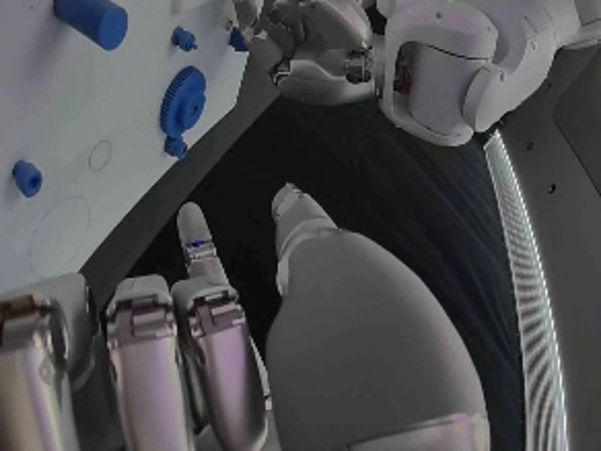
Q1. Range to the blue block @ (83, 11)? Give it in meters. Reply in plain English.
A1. The distance from the camera to the blue block @ (83, 11) is 0.084 m.

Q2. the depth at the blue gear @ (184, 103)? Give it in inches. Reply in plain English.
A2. From the viewpoint of this photo, the blue gear @ (184, 103) is 9.6 in away.

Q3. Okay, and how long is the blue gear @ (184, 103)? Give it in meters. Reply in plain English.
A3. The true length of the blue gear @ (184, 103), not its pixel size, is 0.075 m.

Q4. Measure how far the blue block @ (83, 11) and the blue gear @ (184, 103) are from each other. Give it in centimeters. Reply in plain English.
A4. Going straight from the blue block @ (83, 11) to the blue gear @ (184, 103) covers 16.2 cm.

